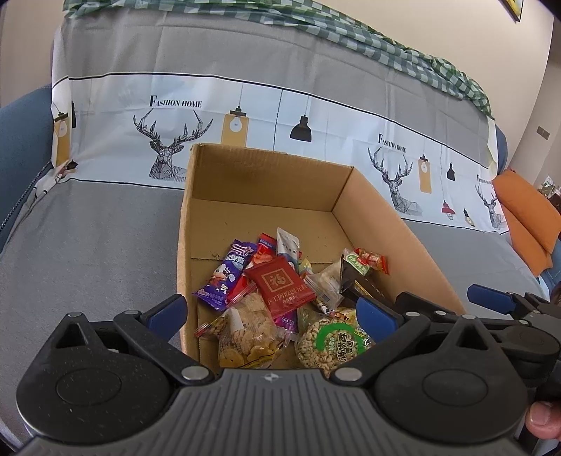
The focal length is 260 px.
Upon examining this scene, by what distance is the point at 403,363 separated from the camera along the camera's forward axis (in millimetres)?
60

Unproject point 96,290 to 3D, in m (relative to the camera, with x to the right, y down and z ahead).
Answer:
(-0.223, 0.071, 0.268)

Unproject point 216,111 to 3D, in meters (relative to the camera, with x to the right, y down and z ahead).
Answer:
(-0.135, -0.289, 0.552)

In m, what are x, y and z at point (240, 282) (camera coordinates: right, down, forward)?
(-0.040, 0.057, 0.308)

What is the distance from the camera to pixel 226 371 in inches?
2.38

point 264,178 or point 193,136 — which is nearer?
point 264,178

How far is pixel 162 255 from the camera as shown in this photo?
34.8cm

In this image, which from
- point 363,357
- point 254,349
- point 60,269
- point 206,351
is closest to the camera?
point 363,357

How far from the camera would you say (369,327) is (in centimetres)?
11.9

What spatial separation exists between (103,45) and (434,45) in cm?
115.3

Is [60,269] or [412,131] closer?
[60,269]

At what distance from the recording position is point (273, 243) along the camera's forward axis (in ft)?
1.230

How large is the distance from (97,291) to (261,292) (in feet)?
0.685

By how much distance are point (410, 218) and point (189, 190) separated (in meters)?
0.618

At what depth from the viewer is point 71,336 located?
0.071 meters

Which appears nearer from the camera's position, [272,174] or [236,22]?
[272,174]

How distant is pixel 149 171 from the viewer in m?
0.498

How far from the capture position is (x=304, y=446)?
0.038m

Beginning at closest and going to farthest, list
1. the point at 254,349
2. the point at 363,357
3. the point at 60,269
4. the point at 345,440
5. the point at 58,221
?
the point at 345,440
the point at 363,357
the point at 254,349
the point at 60,269
the point at 58,221

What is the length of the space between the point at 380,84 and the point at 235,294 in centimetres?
71.6

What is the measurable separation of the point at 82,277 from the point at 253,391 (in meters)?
0.331

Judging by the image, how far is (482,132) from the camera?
0.844 m

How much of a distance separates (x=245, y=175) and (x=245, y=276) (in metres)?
0.176
